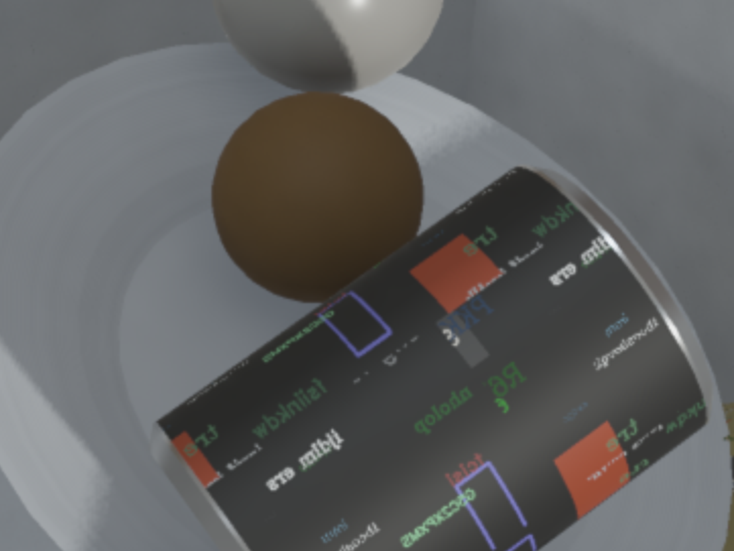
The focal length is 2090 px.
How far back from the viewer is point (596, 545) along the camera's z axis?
55.2cm

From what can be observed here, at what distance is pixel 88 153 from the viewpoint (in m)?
0.566

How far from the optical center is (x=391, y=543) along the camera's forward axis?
0.437 m

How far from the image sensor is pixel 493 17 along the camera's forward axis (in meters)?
0.740

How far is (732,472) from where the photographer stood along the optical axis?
0.584m

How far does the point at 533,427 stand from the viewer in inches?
17.39

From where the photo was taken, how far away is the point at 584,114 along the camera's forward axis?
2.316 feet

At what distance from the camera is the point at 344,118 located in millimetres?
543

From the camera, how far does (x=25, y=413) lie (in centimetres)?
50.4

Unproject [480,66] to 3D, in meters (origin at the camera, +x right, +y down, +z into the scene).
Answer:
(0.042, -0.076, 0.762)
